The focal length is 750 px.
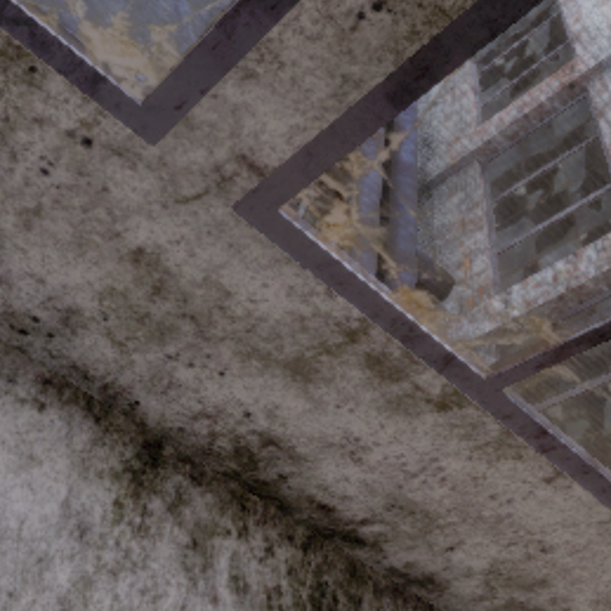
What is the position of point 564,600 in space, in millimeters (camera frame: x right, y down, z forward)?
(840, 960, 2581)

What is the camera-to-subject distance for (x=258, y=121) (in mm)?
1408

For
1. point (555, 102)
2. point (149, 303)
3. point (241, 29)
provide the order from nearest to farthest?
point (241, 29), point (149, 303), point (555, 102)

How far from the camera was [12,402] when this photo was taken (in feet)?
6.25

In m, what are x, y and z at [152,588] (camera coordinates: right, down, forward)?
(-0.40, 0.72, 1.96)

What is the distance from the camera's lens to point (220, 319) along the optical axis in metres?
1.81

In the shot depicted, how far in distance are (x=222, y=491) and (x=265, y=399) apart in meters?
0.43

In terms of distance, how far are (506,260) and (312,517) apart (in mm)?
12735

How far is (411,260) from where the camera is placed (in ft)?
37.9

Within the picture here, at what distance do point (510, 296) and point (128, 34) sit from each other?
272 inches

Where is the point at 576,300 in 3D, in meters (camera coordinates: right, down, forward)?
(3.50, -0.08, 10.09)

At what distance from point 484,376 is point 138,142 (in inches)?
39.1

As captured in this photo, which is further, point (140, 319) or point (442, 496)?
point (442, 496)

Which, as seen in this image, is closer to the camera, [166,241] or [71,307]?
[166,241]

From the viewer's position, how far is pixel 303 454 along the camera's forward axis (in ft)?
7.11

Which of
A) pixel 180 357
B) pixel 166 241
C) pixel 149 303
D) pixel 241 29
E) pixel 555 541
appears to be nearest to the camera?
pixel 241 29

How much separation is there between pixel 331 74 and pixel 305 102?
0.07 m

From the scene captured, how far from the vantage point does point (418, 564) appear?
2537 mm

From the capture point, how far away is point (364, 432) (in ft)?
6.77

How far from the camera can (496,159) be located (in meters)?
13.8

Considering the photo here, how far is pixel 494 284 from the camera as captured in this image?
38.4ft

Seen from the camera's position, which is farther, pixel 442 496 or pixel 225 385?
pixel 442 496

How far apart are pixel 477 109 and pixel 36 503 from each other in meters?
14.7
